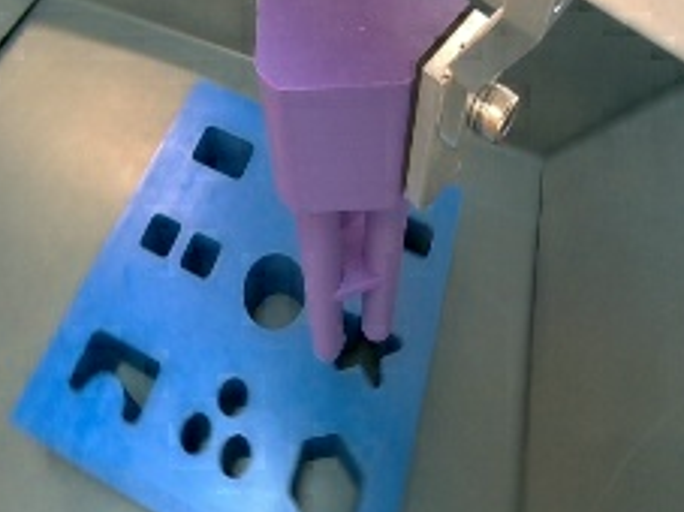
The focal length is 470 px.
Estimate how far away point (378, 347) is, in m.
0.306
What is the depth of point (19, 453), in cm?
31.3
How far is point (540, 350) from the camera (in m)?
0.345
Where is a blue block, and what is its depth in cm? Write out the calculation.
Location: (176, 377)
Endpoints: (105, 248), (418, 417)
Apparent size = √((418 - 105)² + (417 - 248)²) = 356 px
Physical size ≈ 22.4 cm
Distance = focal length · physical size / apparent size = 470 · 22.4 / 356 = 29.6 cm
